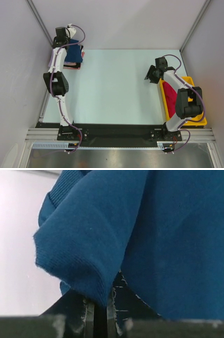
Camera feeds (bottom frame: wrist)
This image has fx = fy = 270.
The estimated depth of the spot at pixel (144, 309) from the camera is 87 mm.
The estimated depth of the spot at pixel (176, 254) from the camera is 179 mm.
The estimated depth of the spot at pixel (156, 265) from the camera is 169 mm.
